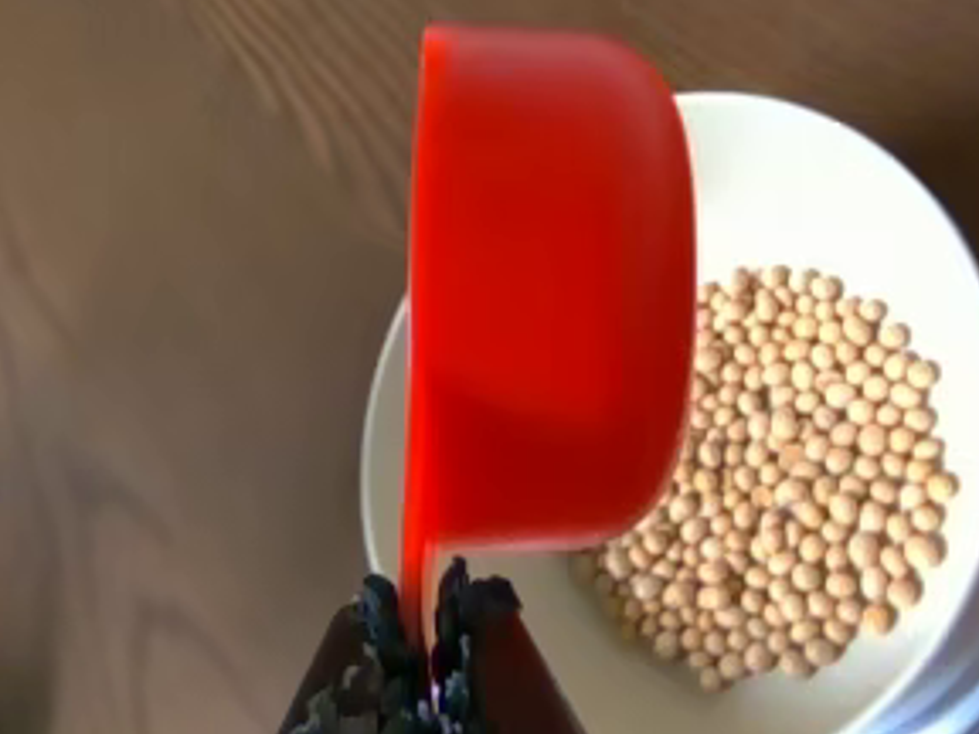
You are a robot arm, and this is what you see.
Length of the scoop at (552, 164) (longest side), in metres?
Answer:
0.051 metres
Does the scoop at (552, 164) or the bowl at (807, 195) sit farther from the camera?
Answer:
the bowl
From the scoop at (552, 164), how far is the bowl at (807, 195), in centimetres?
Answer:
20.5 centimetres
